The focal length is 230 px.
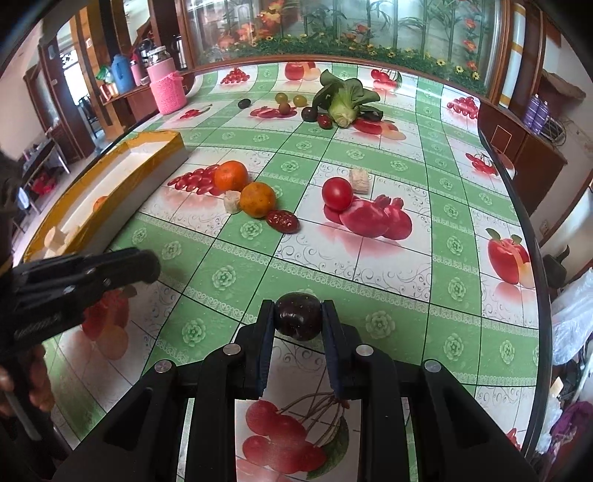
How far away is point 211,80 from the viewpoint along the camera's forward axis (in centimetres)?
49.0

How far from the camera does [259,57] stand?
91.1 cm

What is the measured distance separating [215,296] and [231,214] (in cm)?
8.4

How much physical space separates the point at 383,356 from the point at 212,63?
158.4 cm

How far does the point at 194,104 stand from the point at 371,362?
0.612m

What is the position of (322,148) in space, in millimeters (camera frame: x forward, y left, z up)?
(271, -36, 126)

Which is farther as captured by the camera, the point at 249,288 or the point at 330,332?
the point at 249,288

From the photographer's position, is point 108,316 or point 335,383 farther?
point 108,316

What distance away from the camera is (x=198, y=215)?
0.215 meters

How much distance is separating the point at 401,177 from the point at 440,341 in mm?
185

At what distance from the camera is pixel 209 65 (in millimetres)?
986

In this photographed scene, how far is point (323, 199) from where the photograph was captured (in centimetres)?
20.5

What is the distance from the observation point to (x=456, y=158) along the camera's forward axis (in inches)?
10.53

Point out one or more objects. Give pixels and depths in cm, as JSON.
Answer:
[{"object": "tomato", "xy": [336, 194], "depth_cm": 19.3}, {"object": "glossy green-and-white cloth", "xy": [371, 267], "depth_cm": 17.4}, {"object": "wrinkled red date", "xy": [283, 220], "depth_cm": 18.9}, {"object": "leafy vegetable", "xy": [343, 101], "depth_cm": 29.2}]

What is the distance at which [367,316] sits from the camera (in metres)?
0.152

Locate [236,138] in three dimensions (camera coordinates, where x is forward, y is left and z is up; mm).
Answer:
(300, 85, 159)

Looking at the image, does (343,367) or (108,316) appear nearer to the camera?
(343,367)

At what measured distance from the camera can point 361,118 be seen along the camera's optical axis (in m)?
0.329
